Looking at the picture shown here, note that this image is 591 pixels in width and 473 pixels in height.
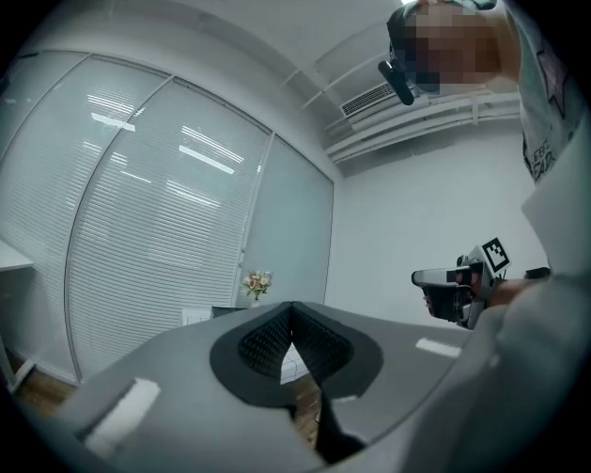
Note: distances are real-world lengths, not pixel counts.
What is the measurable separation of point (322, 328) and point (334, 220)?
6.282ft

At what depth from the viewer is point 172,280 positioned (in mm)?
651

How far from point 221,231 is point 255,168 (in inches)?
23.80

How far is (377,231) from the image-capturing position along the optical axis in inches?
63.52

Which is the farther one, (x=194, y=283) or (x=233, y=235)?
(x=233, y=235)

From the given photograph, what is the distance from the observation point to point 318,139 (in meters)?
1.842

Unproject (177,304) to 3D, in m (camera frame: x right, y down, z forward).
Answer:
(-0.699, 0.404, 0.648)

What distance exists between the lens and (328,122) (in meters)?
2.028

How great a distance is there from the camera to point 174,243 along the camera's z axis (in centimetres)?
68.1

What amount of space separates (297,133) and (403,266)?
6.459 feet

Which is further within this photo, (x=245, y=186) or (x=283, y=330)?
(x=245, y=186)

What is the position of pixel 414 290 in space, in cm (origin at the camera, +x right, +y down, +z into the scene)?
(121.1, 54.8, 114.6)

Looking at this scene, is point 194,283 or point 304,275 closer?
point 194,283

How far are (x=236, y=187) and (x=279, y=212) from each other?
43.0 centimetres

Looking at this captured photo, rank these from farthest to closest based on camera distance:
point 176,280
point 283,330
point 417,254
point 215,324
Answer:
1. point 417,254
2. point 176,280
3. point 283,330
4. point 215,324

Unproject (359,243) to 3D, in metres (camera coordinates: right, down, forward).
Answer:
(0.809, 0.085, 1.708)

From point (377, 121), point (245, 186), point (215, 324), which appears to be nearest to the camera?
point (215, 324)

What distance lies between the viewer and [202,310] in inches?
29.07

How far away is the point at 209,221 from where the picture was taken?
838 mm

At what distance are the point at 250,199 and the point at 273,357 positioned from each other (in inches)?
43.52

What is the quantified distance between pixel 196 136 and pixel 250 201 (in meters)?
0.639

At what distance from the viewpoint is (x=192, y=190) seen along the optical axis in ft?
2.503

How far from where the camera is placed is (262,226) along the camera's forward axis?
1.120 m
